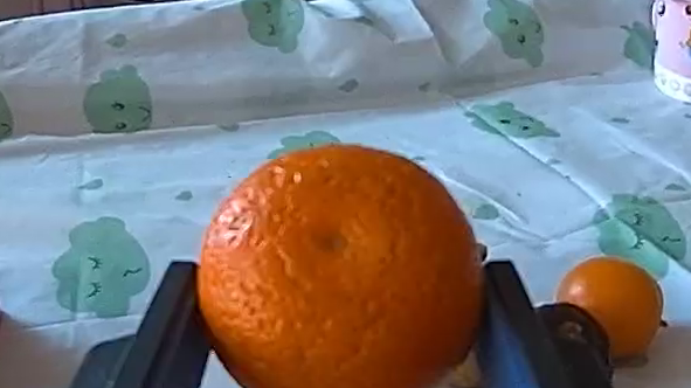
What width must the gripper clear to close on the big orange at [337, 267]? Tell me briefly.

Just about 4.2 centimeters.

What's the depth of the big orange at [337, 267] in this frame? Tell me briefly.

Close to 9.8 centimeters.

